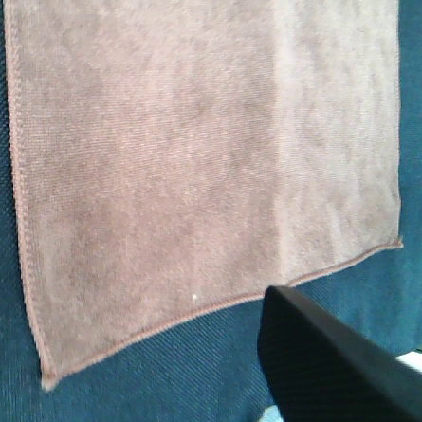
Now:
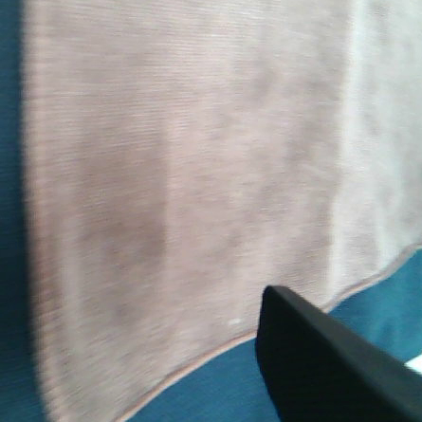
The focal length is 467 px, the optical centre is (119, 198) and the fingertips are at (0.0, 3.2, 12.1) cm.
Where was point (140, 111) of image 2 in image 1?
[96, 128]
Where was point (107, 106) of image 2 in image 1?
[68, 125]
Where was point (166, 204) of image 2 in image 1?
[123, 198]
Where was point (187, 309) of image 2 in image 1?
[148, 283]
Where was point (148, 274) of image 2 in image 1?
[112, 251]
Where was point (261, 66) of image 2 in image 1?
[197, 93]
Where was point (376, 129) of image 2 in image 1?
[319, 141]
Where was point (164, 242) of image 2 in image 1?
[124, 227]
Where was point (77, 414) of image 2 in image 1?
[53, 350]
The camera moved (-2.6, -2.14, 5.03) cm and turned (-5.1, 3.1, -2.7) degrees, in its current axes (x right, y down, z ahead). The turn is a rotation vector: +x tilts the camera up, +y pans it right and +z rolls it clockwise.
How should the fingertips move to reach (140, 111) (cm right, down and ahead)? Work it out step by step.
Same point in image 1: (96, 128)
Lens distortion: small
Corrected for the turn = (96, 128) rotated by (5.1, -3.1, 2.7) degrees = (74, 83)
Shift in x = 74 - 140 = -66 px
Pixels from centre = 74 - 119 = -45 px
Depth = (focal length * move right - pixels from centre * move ahead) / shift = (467 * (-2.6) - (-45) * 5.03) / (-66) = (-1214.2 - (-226.35)) / (-66) = -987.85 / (-66) = 15.0 cm
Right of the camera = (x - centre x) * depth / focal length = (140 - 119) * 15.0 / 467 = 0.7 cm
Down from the camera = (y - centre y) * depth / focal length = (111 - 198) * 15.0 / 467 = -2.8 cm
From the fingertips = (right, down, depth) - fingertips = (0.7, -2.8, 15.0) - (0.0, 3.2, 12.1) = (0.7, -6.0, 2.9) cm
Is that point where the fingertips would close? no
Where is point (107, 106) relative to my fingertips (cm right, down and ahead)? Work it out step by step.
Same point in image 1: (68, 125)
Lens distortion: small
Corrected for the turn = (68, 125) rotated by (5.1, -3.1, 2.7) degrees = (46, 78)
Shift in x = 46 - 107 = -61 px
Pixels from centre = 46 - 119 = -73 px
Depth = (focal length * move right - pixels from centre * move ahead) / shift = (467 * (-2.6) - (-73) * 5.03) / (-61) = (-1214.2 - (-367.19)) / (-61) = -847.01 / (-61) = 13.9 cm
Right of the camera = (x - centre x) * depth / focal length = (107 - 119) * 13.9 / 467 = -0.4 cm
Down from the camera = (y - centre y) * depth / focal length = (106 - 198) * 13.9 / 467 = -2.7 cm
From the fingertips = (right, down, depth) - fingertips = (-0.4, -2.7, 13.9) - (0.0, 3.2, 12.1) = (-0.4, -5.9, 1.8) cm
Is that point where the fingertips would close? no
